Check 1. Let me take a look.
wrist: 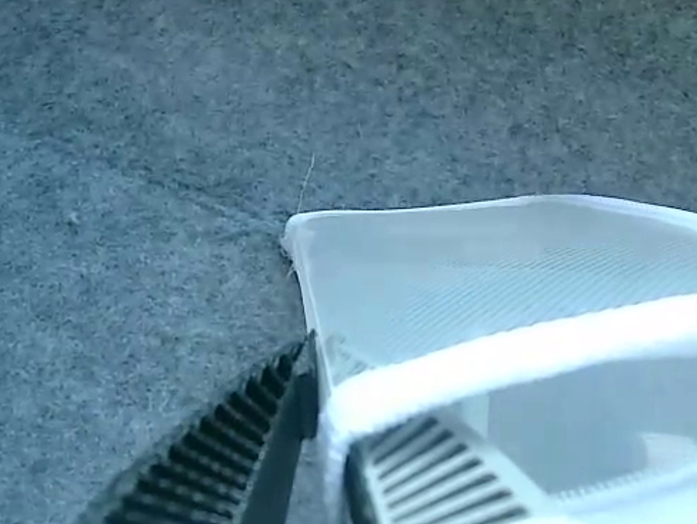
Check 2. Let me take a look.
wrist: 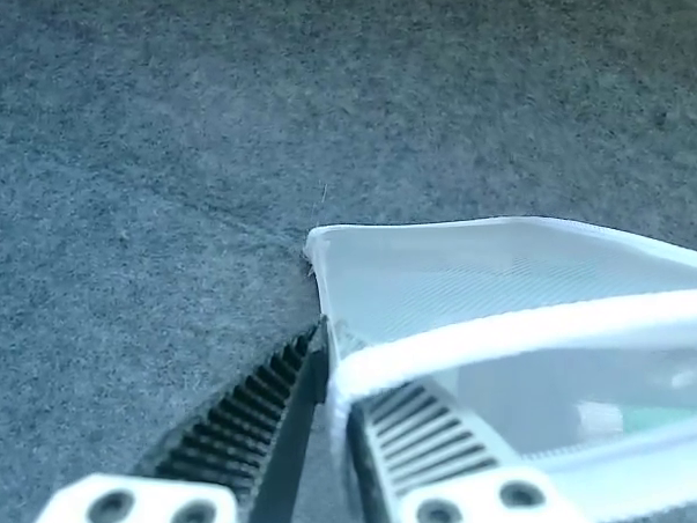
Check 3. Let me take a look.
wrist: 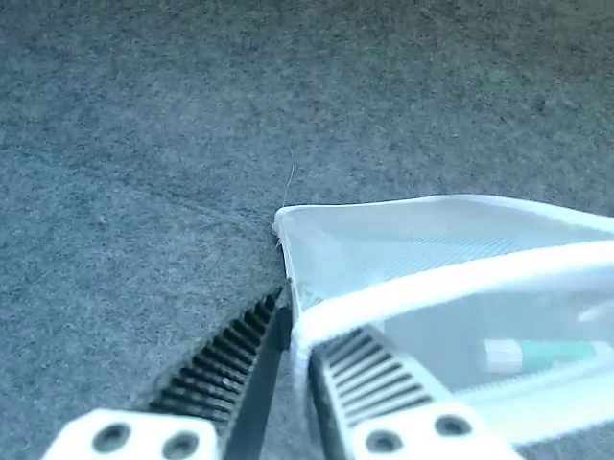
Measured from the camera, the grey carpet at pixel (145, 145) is 31.6 cm away.
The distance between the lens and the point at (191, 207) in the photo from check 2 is 30.5 cm.
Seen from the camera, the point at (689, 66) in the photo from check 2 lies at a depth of 34.8 cm.
